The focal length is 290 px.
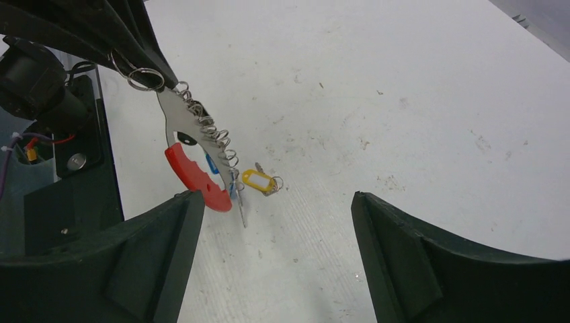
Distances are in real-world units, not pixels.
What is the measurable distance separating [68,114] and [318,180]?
15.36 inches

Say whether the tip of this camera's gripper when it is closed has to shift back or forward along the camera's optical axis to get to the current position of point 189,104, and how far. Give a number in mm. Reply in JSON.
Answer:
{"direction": "forward", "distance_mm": 69}

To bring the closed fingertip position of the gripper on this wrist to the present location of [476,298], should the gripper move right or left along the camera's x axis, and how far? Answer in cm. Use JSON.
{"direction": "right", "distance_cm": 4.2}

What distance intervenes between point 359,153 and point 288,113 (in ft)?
0.41

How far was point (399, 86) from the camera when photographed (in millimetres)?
458

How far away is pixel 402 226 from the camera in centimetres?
9.3

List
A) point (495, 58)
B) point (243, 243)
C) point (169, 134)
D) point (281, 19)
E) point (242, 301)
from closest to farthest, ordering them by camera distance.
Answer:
point (169, 134) < point (242, 301) < point (243, 243) < point (495, 58) < point (281, 19)

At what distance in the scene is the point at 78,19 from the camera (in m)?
0.15

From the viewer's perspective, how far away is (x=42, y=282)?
0.164 ft

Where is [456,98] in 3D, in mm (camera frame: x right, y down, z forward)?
(263, -94, 438)

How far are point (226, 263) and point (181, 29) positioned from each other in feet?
1.50

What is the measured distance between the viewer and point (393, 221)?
9.9 cm

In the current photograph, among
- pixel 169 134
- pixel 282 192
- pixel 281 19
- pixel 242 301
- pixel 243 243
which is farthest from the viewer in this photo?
pixel 281 19

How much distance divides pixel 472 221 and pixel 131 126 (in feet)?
1.68

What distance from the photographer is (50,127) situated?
0.44 m

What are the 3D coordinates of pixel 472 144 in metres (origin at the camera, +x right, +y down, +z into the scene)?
(0.263, -0.023, 0.402)

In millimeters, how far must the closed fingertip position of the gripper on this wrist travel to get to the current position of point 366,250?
50

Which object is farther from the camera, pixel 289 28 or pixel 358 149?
pixel 289 28

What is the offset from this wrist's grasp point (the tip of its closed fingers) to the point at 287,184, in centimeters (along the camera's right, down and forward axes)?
(0.9, 1.4, 25.1)

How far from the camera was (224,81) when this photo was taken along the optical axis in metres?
0.50

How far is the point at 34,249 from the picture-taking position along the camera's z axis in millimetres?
390

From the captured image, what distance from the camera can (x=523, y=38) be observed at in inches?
18.90

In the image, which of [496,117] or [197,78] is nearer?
[496,117]

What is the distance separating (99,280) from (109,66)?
0.530ft

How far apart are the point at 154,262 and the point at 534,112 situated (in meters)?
0.53

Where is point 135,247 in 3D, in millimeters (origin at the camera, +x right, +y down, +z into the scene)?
(-42, 24, 82)

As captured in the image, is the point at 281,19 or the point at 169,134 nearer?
the point at 169,134
